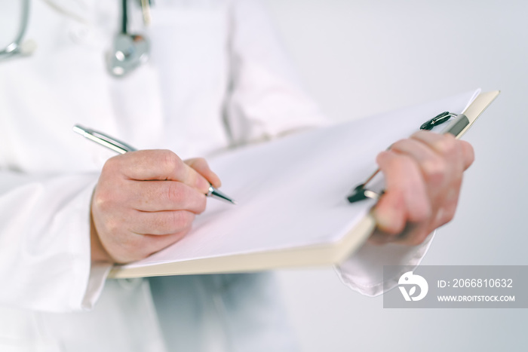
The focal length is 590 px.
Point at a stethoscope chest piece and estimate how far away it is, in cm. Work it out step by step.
Location: (127, 53)
Edge pixels: (109, 71), (143, 36)
Size in pixels = √((143 - 109)² + (71 - 36)²) = 49 px
Actual size ≈ 4.9 cm
Distance from the camera = focal length × actual size / size in pixels = 590 × 4.9 / 49 = 59.0 cm
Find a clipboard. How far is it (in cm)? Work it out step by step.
Location: (293, 198)
Edge pixels: (112, 277), (498, 93)
Size in pixels = √((498 - 112)² + (277 - 93)²) = 428 px
Actual size ≈ 28.0 cm
Distance from the camera = focal length × actual size / size in pixels = 590 × 28.0 / 428 = 38.6 cm
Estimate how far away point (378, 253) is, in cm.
44.6
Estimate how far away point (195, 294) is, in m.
0.604
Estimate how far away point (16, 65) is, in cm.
56.5
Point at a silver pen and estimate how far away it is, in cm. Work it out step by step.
Location: (126, 148)
Edge pixels: (75, 126), (236, 203)
Size in pixels = √((236 - 75)² + (203 - 126)²) = 178 px
Actual size ≈ 13.3 cm
Distance from the camera = focal length × actual size / size in pixels = 590 × 13.3 / 178 = 44.1 cm
